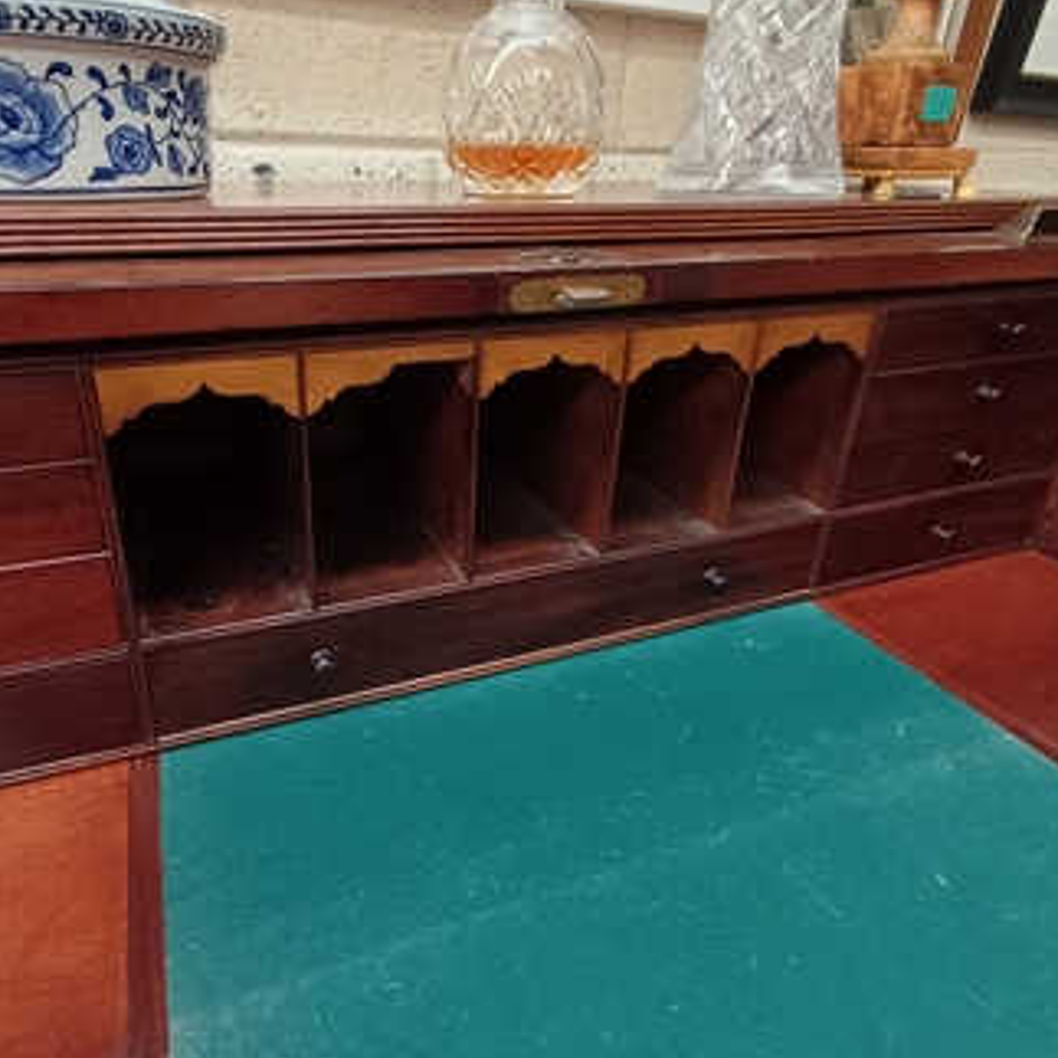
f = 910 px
How long is the wooden drawer at column 463, row 627 please? Measure in millimeters. Digits only.
486
